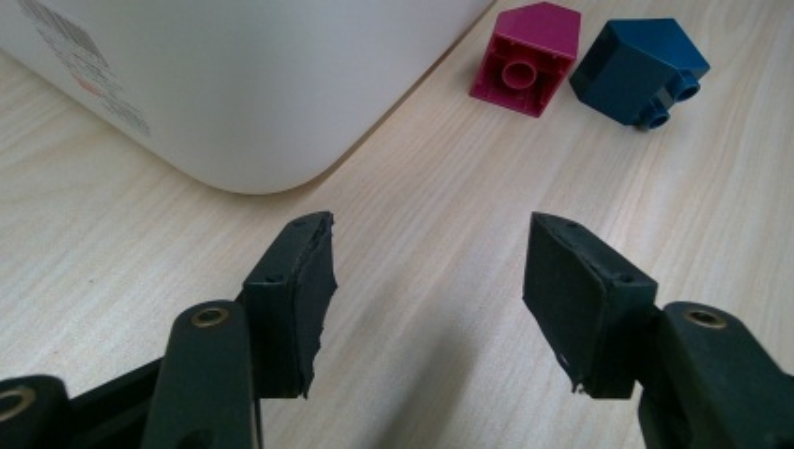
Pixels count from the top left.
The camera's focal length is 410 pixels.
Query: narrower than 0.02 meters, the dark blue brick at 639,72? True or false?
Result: False
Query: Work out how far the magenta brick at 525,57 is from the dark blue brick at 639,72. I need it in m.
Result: They're about 0.049 meters apart.
